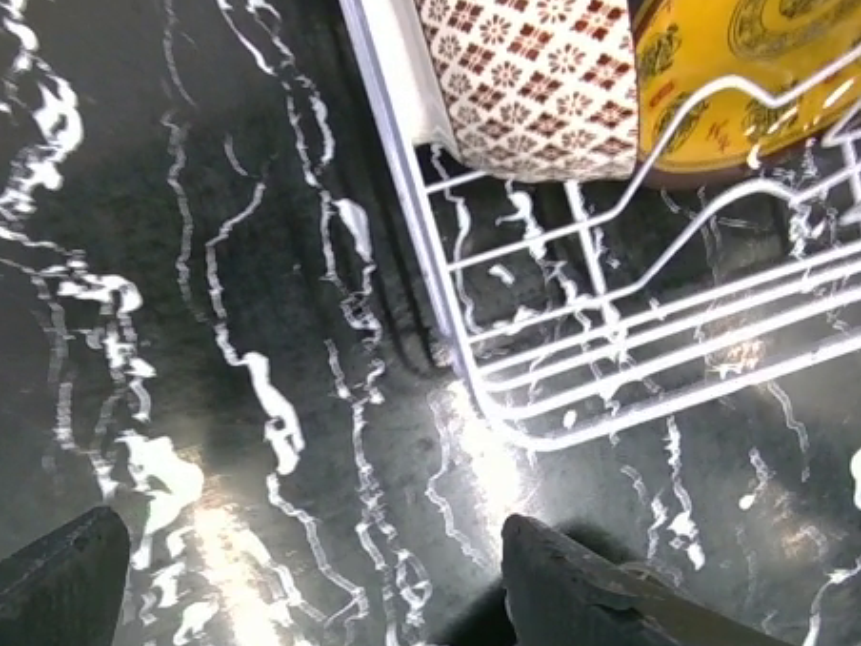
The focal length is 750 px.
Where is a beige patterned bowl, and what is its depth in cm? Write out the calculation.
Position in the image: (528, 44)
Edge pixels: (437, 75), (635, 75)
Span in pixels = 635 - 437 = 198 px
Actual span ≈ 5.1 cm
Depth = focal length * actual span / span in pixels = 750 * 5.1 / 198 = 19.3 cm
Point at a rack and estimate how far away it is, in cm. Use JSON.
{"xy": [580, 342], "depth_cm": 31.6}
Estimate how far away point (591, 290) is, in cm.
31.4
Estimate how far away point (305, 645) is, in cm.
32.5
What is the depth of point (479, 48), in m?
0.19
